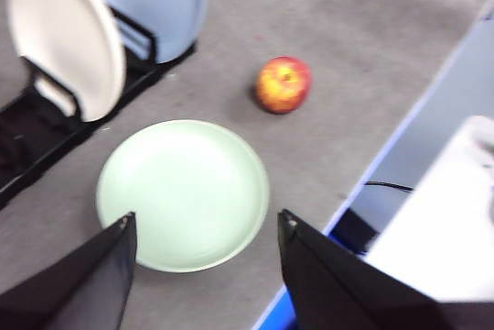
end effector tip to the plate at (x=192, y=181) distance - 15.7 in
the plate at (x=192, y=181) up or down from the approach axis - down
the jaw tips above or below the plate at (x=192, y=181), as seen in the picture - below
